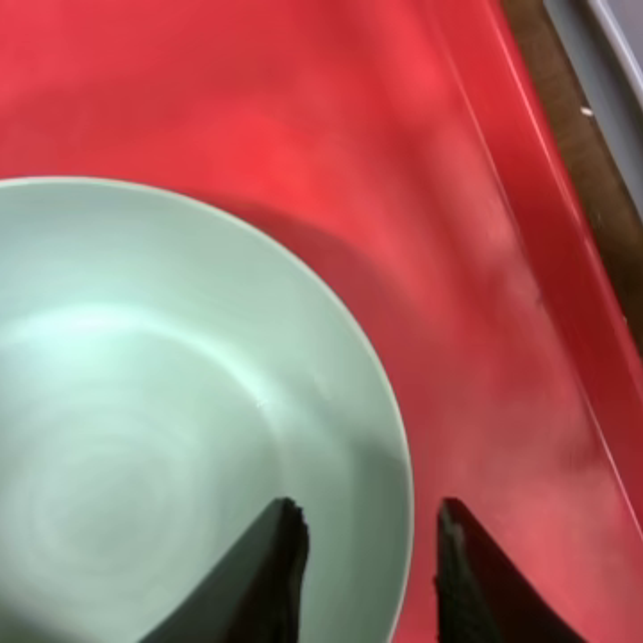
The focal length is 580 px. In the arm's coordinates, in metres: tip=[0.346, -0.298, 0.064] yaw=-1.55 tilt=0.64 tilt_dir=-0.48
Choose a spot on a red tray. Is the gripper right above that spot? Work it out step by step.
Red tray: pixel (333, 115)
Going straight down, the gripper lands at: (308, 485)
Error right in the image ~ 0.012 m
Error up in the image ~ 0.102 m
Image right, in the arm's axes = (cos(yaw), sin(yaw)) = (cos(-1.55), sin(-1.55)) = (0.021, -1.000)
Image up, in the arm's axes = (-sin(yaw), cos(yaw)) = (1.000, 0.021)
Move = error right * image right + error up * image up = 0.012 * (0.021, -1.000) + 0.102 * (1.000, 0.021) = (0.102, -0.010) m
New position = tip + move = (0.346, -0.298) + (0.102, -0.010) = (0.448, -0.308) m
Distance to move = sqrt(0.102**2 + (-0.010)**2) = 0.102 m
Lined up (within 0.02 m)? 0.102 >= 0.02, so no
